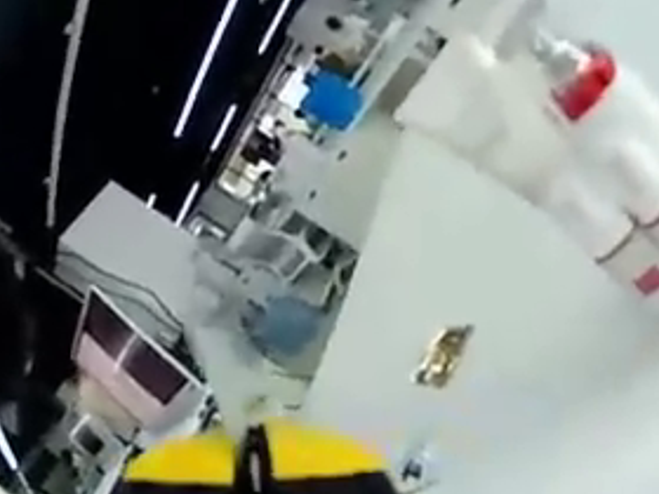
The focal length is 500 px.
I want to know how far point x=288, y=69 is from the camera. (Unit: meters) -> 5.425m.
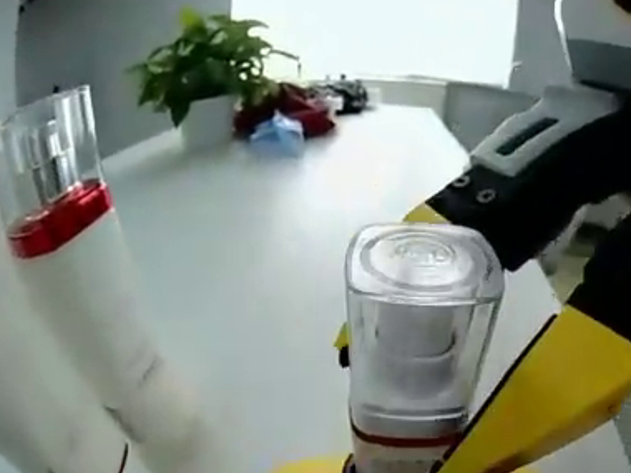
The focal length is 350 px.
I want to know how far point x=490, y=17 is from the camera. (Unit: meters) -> 1.626m.
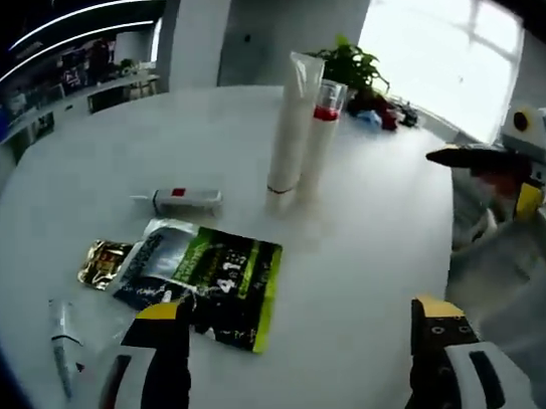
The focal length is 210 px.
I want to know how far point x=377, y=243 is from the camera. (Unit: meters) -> 0.250m.
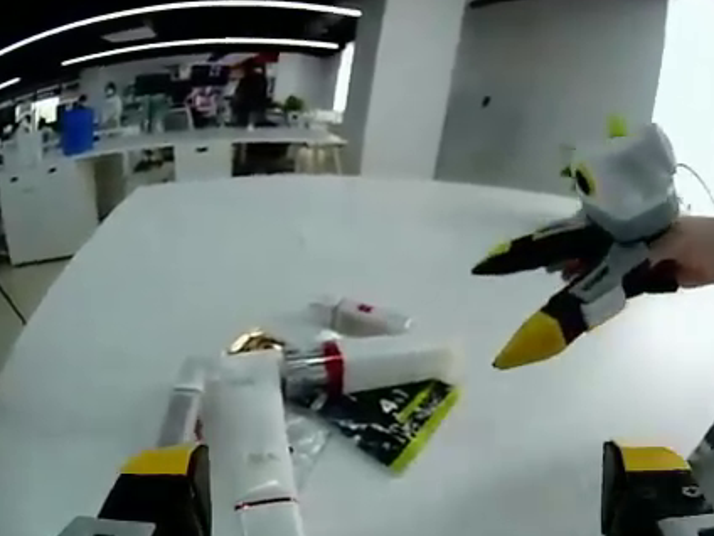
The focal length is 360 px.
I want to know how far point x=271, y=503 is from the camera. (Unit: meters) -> 0.175m.
